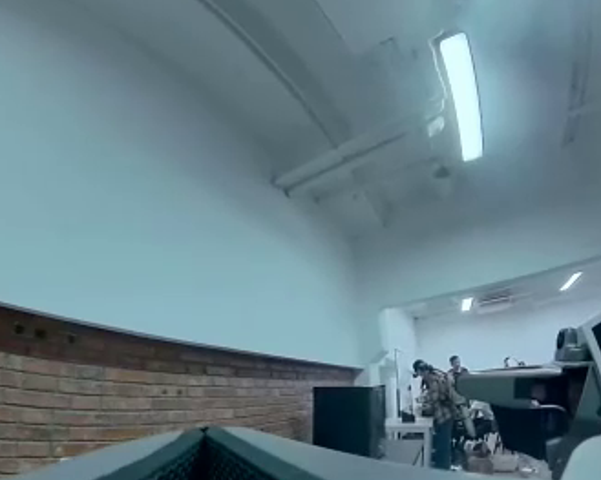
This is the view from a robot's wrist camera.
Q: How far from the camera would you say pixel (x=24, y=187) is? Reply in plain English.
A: From where the picture was taken, pixel (x=24, y=187) is about 64.5 cm away.
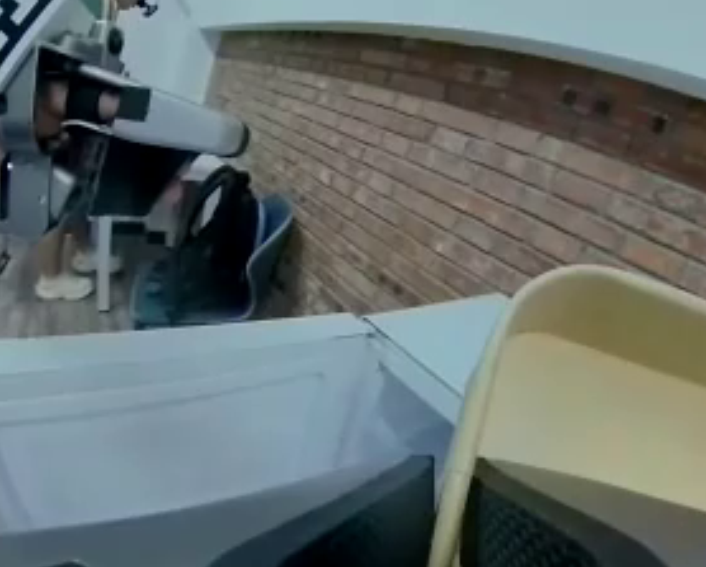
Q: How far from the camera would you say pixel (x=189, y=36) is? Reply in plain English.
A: From where the picture was taken, pixel (x=189, y=36) is about 217.5 cm away.
